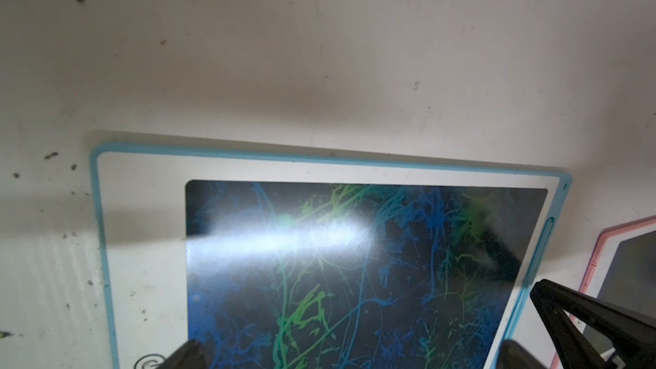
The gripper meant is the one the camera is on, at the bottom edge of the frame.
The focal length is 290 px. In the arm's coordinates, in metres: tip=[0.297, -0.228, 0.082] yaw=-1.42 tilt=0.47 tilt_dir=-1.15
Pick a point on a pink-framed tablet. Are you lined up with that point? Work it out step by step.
Pink-framed tablet: at (639, 276)
Going straight down, the gripper lands at: (294, 251)
Gap right in the picture ≈ 0.404 m
Gap up in the picture ≈ -0.134 m
Picture right, in the arm's axes = (cos(yaw), sin(yaw)) = (cos(-1.42), sin(-1.42)) = (0.150, -0.989)
Picture up, in the arm's axes = (-sin(yaw), cos(yaw)) = (0.989, 0.150)
Move = gap right × picture right + gap up × picture up = 0.404 × (0.150, -0.989) + (-0.134) × (0.989, 0.150) = (-0.072, -0.420) m
Goal = tip + move = (0.297, -0.228) + (-0.072, -0.420) = (0.225, -0.648) m
Distance to move = √((-0.072)² + (-0.420)²) = 0.426 m
Lined up (within 0.02 m)? 0.426 ≥ 0.02, so no
